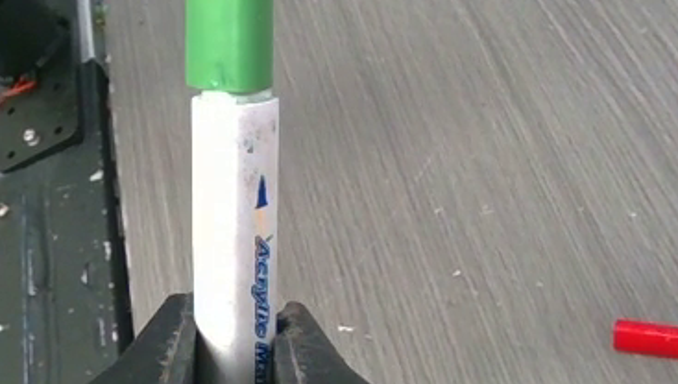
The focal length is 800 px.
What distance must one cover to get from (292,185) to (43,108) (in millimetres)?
208

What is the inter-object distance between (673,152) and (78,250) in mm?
319

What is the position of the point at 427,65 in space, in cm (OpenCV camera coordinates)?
(4.6, -6.7, 43.5)

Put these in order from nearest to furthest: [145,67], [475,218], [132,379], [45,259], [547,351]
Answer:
[132,379], [547,351], [475,218], [45,259], [145,67]

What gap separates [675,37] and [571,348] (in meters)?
0.156

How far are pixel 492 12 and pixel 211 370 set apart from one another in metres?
0.353

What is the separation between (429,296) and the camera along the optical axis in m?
0.370

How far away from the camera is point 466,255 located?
0.373 meters

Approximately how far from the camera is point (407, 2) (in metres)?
0.461

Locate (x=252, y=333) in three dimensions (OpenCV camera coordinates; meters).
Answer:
(-0.013, 0.021, 0.118)

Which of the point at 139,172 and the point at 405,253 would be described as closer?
the point at 405,253

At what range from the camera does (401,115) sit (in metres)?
0.425

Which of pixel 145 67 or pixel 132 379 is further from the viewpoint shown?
pixel 145 67

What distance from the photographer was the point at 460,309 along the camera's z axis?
361 millimetres

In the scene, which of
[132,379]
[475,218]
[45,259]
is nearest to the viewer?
[132,379]

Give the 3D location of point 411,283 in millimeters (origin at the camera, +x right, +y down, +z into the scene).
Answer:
(32, 43, 377)

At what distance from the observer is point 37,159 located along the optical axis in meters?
0.513

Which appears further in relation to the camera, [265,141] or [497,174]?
[497,174]

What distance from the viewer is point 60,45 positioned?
550 mm

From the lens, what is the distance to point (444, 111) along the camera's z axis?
416 millimetres

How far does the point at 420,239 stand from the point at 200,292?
0.275 m

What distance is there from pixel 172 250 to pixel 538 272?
19.7 centimetres

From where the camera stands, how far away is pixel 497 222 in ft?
1.232
